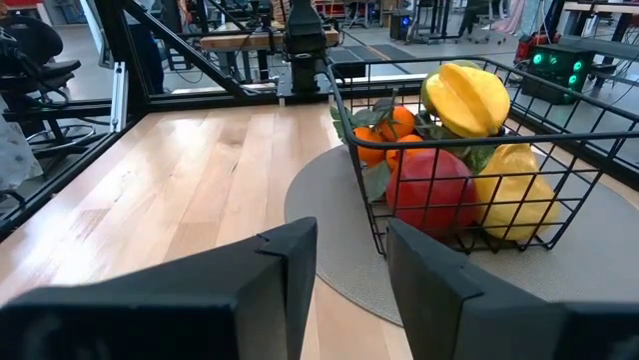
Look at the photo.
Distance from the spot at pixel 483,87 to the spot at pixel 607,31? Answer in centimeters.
340.9
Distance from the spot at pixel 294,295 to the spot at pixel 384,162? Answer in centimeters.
29.3
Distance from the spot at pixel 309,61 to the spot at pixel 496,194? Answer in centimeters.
47.9
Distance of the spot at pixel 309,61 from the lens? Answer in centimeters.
65.3
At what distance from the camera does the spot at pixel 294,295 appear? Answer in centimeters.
7.2
